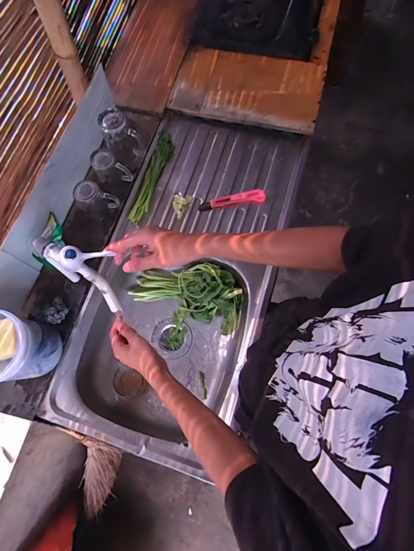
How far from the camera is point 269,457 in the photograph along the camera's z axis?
0.364 m

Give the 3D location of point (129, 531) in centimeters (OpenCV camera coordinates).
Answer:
(-33.3, 110.6, 129.2)

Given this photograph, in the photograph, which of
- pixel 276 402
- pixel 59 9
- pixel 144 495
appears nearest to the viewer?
pixel 276 402

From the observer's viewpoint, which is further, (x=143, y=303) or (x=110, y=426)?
(x=143, y=303)

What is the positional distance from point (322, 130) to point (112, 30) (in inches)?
54.44

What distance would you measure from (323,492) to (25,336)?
53.9cm

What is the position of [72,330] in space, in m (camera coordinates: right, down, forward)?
(-0.321, 0.133, 0.716)

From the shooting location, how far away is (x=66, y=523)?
1090mm

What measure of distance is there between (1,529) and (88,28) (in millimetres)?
1455

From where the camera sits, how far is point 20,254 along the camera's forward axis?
67.1cm

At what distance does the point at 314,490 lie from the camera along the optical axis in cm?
28.4

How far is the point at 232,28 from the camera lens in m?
0.883

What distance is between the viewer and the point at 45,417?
2.200ft

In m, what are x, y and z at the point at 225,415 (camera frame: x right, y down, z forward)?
(0.040, 0.304, 0.650)

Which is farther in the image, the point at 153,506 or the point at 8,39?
the point at 153,506

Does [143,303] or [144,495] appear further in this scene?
[144,495]

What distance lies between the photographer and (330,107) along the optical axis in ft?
5.971

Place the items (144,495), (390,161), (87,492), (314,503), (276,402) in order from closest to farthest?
(314,503), (276,402), (87,492), (144,495), (390,161)

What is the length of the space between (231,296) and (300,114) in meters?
0.527

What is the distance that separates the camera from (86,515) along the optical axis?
1.168m

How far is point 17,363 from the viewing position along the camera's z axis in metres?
0.549

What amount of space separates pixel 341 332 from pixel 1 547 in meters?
1.144

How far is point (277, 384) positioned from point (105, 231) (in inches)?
21.95
